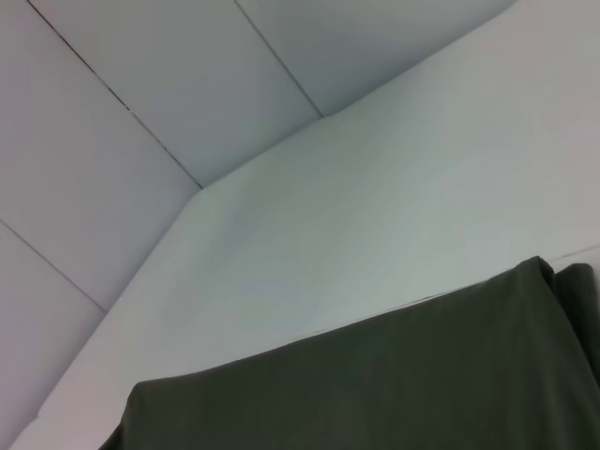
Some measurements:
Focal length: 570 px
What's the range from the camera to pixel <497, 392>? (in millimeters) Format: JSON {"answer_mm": 344}
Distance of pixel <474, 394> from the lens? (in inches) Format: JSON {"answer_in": 13.9}
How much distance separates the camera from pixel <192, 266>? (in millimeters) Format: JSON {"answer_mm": 920}
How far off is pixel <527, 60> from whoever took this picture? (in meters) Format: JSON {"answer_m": 0.680}
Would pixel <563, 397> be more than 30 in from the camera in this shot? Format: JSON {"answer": false}
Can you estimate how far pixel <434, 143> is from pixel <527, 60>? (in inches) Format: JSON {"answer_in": 5.8}
